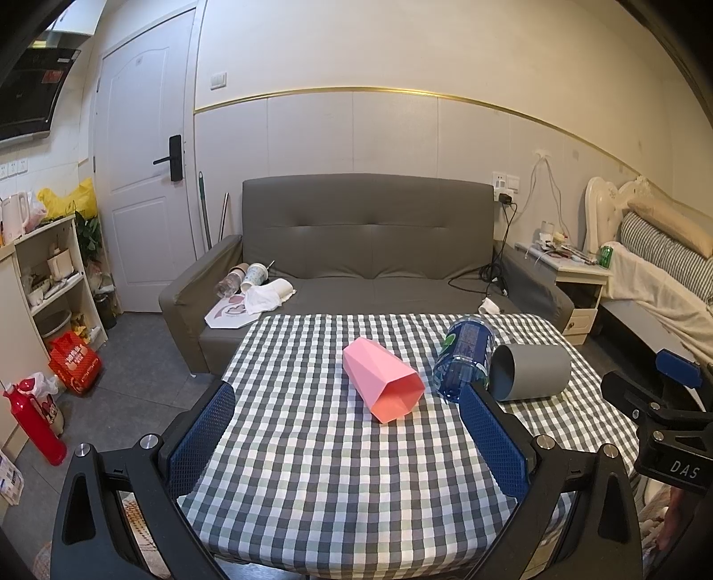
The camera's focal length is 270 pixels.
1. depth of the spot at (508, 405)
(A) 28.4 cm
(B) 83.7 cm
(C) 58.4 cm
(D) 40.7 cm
(A) 28.4 cm
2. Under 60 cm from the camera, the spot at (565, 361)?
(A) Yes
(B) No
(A) Yes
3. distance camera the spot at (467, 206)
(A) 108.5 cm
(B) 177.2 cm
(A) 108.5 cm
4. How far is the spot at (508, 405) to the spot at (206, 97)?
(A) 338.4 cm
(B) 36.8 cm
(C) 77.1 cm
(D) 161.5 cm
(D) 161.5 cm
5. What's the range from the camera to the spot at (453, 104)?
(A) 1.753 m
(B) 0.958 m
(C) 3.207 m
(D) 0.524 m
(B) 0.958 m
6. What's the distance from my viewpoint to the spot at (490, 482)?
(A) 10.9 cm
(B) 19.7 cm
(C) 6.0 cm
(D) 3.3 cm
(B) 19.7 cm
